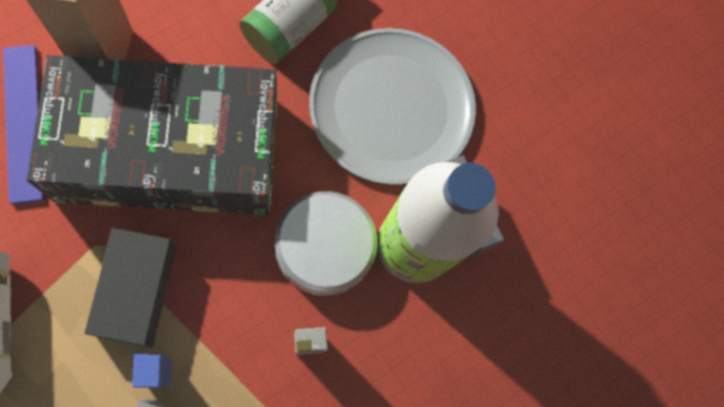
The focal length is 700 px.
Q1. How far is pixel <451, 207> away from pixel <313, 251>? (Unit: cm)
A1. 16.6

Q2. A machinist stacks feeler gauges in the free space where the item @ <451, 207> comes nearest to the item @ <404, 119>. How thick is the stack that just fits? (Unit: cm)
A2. 2.0

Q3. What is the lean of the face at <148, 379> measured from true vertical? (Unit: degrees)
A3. 89

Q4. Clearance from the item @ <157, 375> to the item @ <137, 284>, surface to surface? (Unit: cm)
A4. 0.8

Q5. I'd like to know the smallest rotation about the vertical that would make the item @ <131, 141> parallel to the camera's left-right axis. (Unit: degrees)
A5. 2

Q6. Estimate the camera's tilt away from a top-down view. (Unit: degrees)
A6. 15

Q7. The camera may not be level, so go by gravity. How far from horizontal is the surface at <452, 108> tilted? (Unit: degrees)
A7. 14

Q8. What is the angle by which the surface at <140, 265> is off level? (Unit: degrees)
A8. 0

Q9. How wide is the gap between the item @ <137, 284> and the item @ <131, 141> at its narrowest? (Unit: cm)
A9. 2.7

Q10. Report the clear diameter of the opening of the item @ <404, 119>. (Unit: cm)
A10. 14.3

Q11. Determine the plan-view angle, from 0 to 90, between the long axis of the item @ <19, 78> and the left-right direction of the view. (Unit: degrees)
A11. 81

